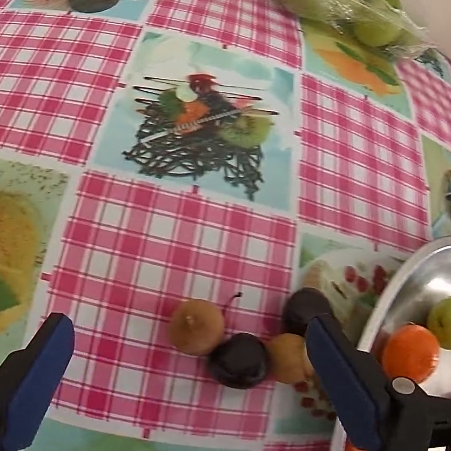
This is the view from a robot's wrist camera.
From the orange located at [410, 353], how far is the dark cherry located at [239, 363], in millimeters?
around 104 millimeters
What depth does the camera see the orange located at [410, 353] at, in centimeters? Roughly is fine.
around 15 centimeters
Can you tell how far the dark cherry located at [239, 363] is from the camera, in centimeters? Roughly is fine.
around 14 centimeters
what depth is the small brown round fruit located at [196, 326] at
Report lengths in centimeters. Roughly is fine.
around 14 centimeters
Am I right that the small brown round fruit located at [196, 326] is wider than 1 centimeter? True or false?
true
